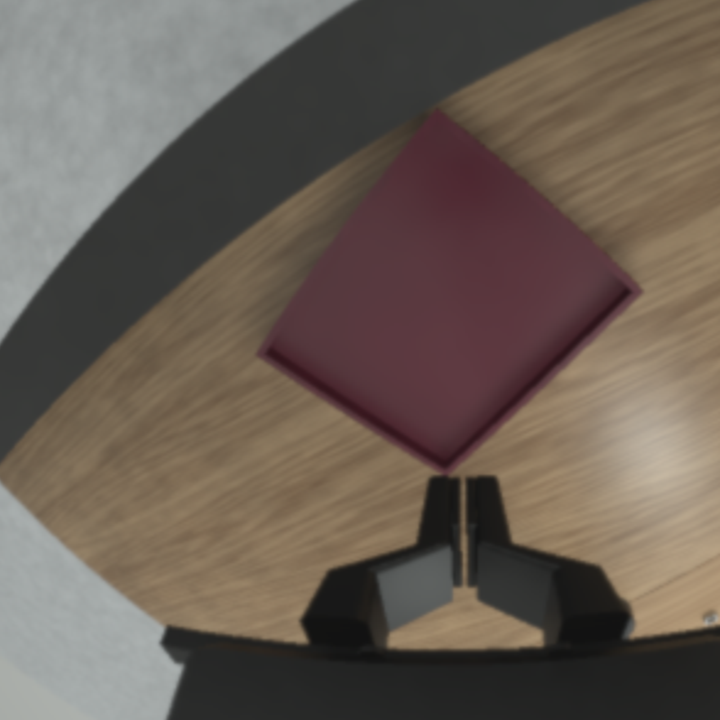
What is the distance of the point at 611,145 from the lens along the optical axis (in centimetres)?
24.4

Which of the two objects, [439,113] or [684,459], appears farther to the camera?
[684,459]

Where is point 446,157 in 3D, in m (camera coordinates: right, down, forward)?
(0.043, -0.108, 0.263)

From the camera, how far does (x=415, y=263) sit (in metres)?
0.296

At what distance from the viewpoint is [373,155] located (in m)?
0.272

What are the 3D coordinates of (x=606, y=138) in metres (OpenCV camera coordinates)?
(0.128, -0.122, 0.242)

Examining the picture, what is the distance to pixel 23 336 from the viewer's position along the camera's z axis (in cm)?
10.4

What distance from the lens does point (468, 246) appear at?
285 millimetres

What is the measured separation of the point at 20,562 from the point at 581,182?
2649 mm

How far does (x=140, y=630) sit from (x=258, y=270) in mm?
2360

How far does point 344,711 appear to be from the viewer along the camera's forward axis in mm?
72

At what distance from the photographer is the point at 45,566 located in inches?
76.48

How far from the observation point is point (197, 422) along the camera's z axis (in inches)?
15.31

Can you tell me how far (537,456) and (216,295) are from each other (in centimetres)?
24.7

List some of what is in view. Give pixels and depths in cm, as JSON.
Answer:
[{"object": "tray", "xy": [446, 300], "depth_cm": 30.4}]

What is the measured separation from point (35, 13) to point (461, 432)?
1286mm
